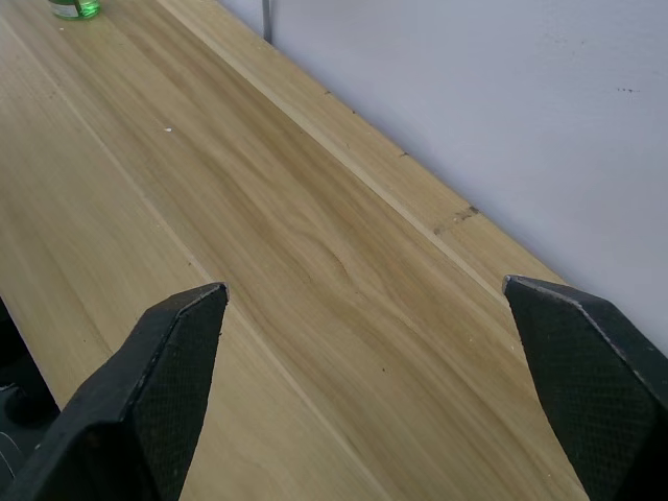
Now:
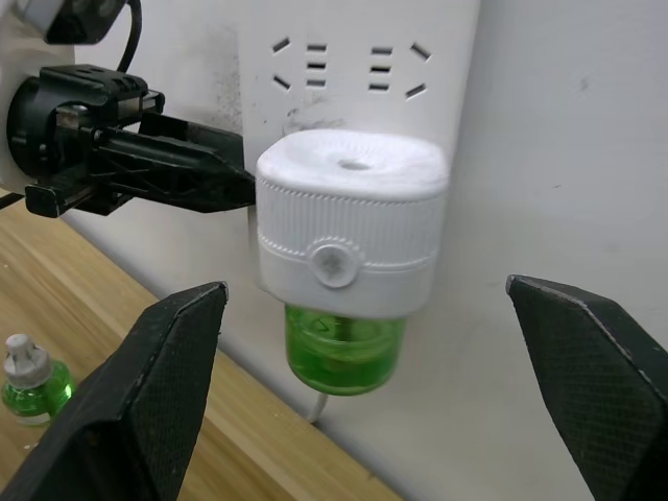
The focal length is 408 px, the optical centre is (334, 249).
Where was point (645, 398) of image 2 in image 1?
on the gripper
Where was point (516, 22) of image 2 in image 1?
out of view
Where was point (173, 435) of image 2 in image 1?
on the gripper
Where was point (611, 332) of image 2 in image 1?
on the gripper
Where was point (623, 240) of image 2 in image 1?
out of view
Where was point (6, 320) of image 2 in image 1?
out of view
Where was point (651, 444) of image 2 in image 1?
on the gripper
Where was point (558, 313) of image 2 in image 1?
on the gripper
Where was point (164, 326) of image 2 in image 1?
on the gripper
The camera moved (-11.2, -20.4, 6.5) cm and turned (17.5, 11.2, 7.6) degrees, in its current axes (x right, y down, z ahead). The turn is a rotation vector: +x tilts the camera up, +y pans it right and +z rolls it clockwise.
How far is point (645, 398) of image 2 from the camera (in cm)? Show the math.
In image 1: it moves with the camera, so can't triangulate
Estimated depth ≈ 5.9 cm
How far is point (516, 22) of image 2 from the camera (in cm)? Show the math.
In image 1: out of view, so can't triangulate
Estimated depth ≈ 14.9 cm
